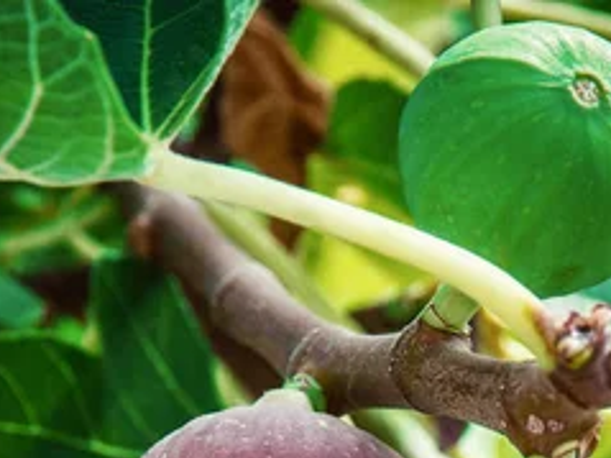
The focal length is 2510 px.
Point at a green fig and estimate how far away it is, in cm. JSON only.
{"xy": [540, 154], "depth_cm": 32.4}
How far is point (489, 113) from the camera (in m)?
0.327
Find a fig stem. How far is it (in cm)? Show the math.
Location: (364, 234)
Endpoints: (159, 152), (543, 305)
Size in pixels = √((543 − 159)² + (305 − 152)²) = 413 px
Physical size ≈ 5.3 cm
Distance = focal length × physical size / size in pixels = 2510 × 5.3 / 413 = 32.2 cm
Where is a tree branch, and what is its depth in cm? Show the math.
Location: (392, 354)
Endpoints: (131, 241), (596, 415)
Size in pixels = √((596 − 131)² + (415 − 241)²) = 496 px
Physical size ≈ 6.9 cm
Distance = focal length × physical size / size in pixels = 2510 × 6.9 / 496 = 34.9 cm
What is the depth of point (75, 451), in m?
0.469
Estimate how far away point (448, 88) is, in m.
0.331
